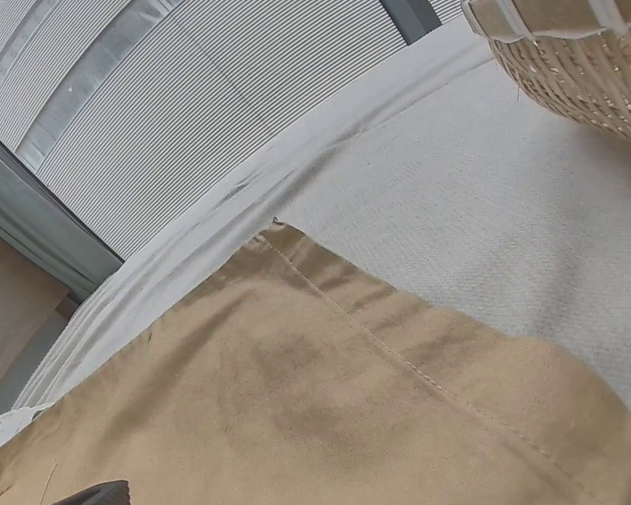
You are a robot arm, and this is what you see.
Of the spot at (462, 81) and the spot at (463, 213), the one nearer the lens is the spot at (463, 213).
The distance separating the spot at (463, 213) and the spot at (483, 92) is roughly 168mm.
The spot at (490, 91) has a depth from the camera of 239mm.
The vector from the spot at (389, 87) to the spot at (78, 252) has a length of 1171mm.
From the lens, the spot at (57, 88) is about 901mm away.
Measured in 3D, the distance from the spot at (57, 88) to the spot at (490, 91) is 1308mm.
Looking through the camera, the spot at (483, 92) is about 244mm away.
